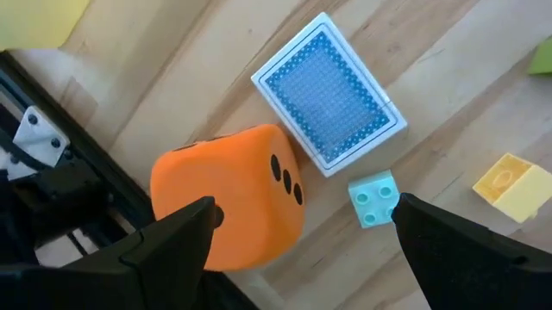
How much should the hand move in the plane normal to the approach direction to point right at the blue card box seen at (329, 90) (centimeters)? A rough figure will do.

Aligning the claw with the blue card box seen at (329, 90) in the gripper's own frame takes 2 cm right and 3 cm up.

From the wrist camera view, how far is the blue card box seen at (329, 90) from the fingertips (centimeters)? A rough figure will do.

It measures 10 cm.

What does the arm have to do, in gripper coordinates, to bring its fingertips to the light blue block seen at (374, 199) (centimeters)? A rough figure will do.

It's 6 cm right, 4 cm down and 8 cm forward.

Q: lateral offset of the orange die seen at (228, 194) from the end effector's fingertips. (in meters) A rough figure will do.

About 0.04 m left.

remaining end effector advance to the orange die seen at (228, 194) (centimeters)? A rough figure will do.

Something like 4 cm.

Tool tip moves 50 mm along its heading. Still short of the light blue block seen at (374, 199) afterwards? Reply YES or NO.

YES

